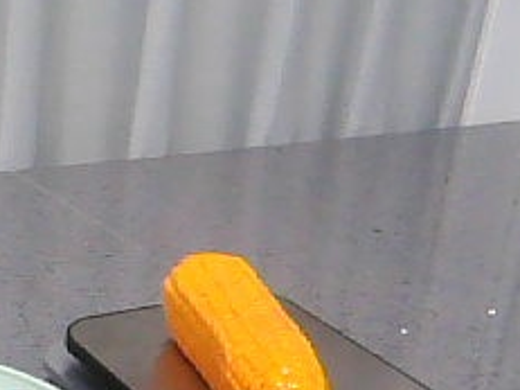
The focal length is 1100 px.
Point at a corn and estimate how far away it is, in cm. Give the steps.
Location: (232, 328)
Opposite edges: (205, 381), (289, 316)
Size in the image = √((289 − 205)² + (381 − 316)²) = 106 px
Actual size ≈ 4.5 cm
Depth = focal length × actual size ÷ size in the image = 1100 × 4.5 ÷ 106 = 46.7 cm
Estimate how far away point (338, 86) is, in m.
1.049
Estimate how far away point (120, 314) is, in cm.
55.1
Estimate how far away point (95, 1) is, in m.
0.842
